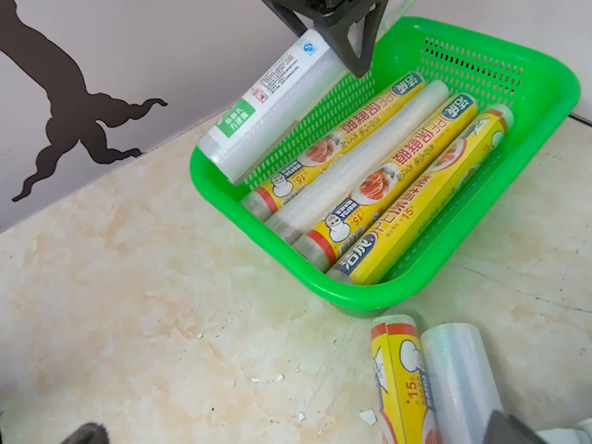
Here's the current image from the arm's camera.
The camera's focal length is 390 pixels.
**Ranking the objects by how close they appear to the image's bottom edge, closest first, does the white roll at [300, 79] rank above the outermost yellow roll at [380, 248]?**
no

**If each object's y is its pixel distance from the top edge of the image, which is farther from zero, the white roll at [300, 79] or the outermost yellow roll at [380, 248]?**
the outermost yellow roll

